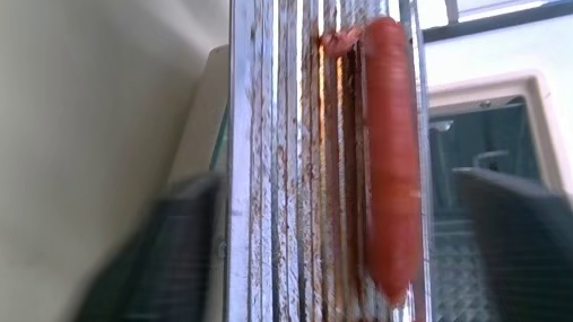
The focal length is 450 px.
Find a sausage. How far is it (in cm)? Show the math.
Position in the image: (390, 162)
Edges: (388, 17), (394, 305)
Apparent size = √((394 - 388)² + (305 - 17)²) = 288 px
Actual size ≈ 11.2 cm
Depth = focal length · actual size / apparent size = 450 · 11.2 / 288 = 17.5 cm
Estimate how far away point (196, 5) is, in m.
0.286
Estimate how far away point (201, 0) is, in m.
0.295
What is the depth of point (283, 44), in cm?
14.1
